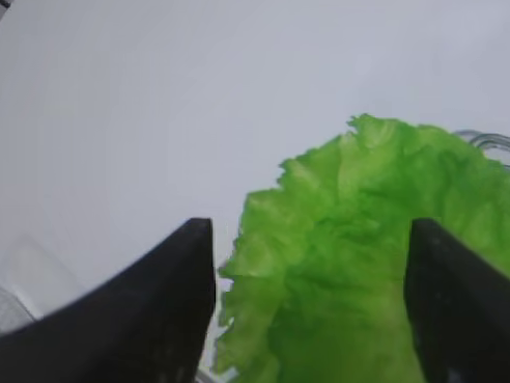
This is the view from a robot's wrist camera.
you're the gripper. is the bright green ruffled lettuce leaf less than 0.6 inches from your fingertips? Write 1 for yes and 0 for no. 0
